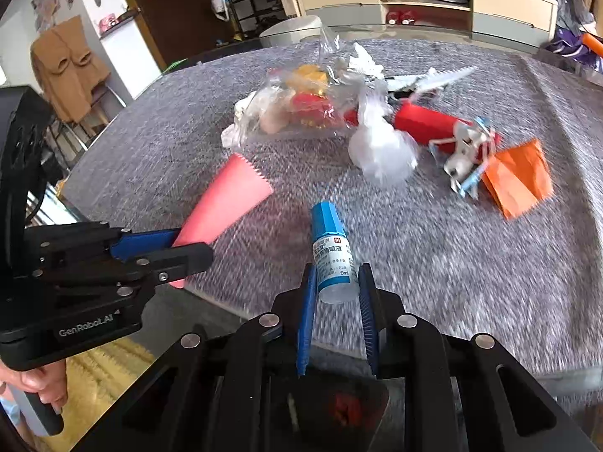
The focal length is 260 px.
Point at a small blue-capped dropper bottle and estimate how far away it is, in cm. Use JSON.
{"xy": [336, 273], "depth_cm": 11.3}
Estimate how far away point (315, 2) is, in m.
1.151
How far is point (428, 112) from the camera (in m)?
0.174
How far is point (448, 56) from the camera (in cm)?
27.2
